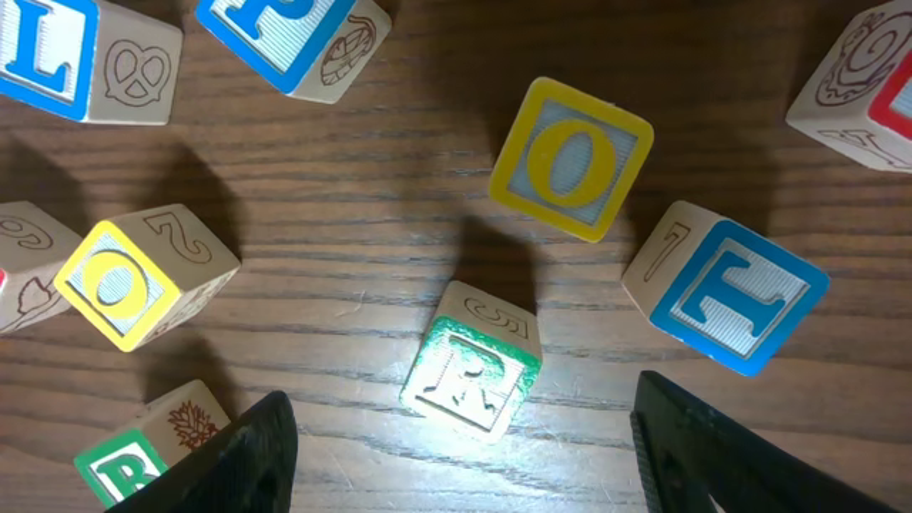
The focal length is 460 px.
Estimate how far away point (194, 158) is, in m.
0.148
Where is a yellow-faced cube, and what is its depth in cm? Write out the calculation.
Pixel: (577, 144)
Edge pixels: (544, 221), (598, 99)
Span in the image = √((598 - 544)² + (221 - 99)²) = 133 px
Physical span ≈ 2.9 cm
Depth = focal length × physical span / span in the image = 460 × 2.9 / 133 = 10.0 cm
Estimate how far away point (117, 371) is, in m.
0.172
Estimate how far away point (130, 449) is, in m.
0.142
